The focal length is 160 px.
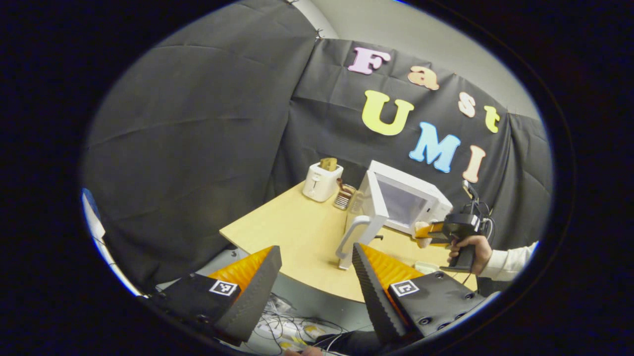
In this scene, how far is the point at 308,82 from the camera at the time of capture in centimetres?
97.7

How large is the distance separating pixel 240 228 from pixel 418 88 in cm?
139.9

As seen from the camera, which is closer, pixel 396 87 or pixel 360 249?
pixel 360 249

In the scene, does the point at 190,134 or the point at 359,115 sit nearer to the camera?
the point at 190,134

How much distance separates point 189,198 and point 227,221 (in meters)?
0.362

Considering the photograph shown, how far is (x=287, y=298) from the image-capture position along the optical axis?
31.18 inches

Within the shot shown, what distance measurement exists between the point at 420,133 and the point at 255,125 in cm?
109.1

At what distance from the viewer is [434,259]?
50.9cm

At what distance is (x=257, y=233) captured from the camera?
471 mm

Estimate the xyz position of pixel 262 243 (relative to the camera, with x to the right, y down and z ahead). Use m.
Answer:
(-0.174, 0.224, 0.439)

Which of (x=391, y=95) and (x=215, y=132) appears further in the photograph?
(x=391, y=95)

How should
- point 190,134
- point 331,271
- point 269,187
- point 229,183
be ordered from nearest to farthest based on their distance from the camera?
1. point 331,271
2. point 190,134
3. point 229,183
4. point 269,187

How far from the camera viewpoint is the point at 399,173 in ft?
2.517

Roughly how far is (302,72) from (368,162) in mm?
941

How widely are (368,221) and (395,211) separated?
1.637 ft

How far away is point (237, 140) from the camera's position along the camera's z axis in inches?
29.73

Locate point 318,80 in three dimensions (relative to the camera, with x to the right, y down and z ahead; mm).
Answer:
(5, -862, 967)

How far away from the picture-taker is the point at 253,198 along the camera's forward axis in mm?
1063

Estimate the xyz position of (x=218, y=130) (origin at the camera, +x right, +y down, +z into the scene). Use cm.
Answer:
(-47.7, -27.3, 61.5)

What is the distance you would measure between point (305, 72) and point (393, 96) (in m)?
0.686

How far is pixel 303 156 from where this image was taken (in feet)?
3.842

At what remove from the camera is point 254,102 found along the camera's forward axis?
28.88 inches

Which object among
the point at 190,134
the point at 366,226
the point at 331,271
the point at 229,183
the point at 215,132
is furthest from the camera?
the point at 229,183
